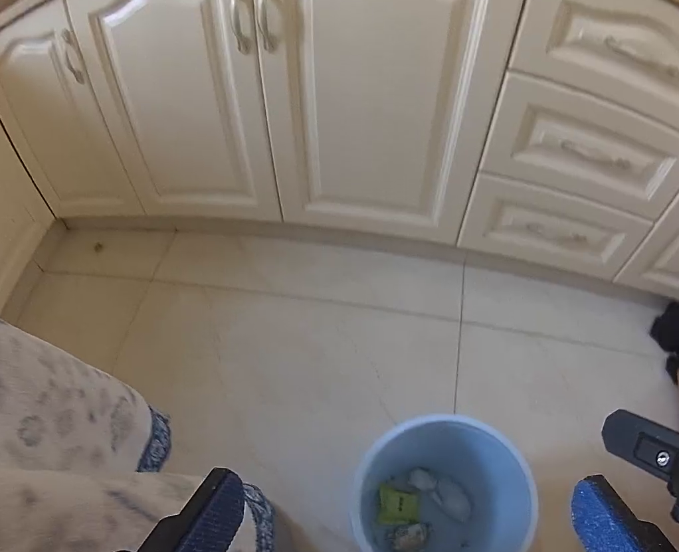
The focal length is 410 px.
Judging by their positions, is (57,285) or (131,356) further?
(57,285)

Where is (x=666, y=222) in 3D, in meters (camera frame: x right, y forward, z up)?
(0.589, 0.621, 0.133)

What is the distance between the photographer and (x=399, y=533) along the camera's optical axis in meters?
0.555

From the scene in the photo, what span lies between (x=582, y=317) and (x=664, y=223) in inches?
11.80

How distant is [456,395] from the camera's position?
747 mm

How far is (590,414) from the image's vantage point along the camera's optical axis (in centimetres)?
70.3

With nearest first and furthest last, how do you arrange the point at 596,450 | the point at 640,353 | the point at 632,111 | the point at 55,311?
the point at 632,111 → the point at 596,450 → the point at 640,353 → the point at 55,311

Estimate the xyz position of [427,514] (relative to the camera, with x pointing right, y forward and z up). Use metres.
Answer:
(0.129, 0.574, -0.365)

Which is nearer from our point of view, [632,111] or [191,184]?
[632,111]

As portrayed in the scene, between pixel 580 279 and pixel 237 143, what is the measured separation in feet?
2.537

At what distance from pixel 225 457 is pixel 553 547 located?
0.613m

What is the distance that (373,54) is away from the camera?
55.2 centimetres

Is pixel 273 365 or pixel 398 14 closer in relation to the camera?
pixel 398 14

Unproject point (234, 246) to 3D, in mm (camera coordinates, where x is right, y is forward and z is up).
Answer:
(-247, 984, 76)

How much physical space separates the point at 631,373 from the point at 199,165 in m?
0.994

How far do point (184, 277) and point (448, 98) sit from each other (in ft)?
2.205

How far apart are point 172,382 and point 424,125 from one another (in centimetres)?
65.5

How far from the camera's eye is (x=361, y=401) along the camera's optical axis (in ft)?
2.454

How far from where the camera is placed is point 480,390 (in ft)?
2.456

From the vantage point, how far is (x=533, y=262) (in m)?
0.813

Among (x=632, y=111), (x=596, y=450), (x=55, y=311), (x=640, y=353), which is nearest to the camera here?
(x=632, y=111)

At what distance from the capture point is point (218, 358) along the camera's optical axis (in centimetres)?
81.5

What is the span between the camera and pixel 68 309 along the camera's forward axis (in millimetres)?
923
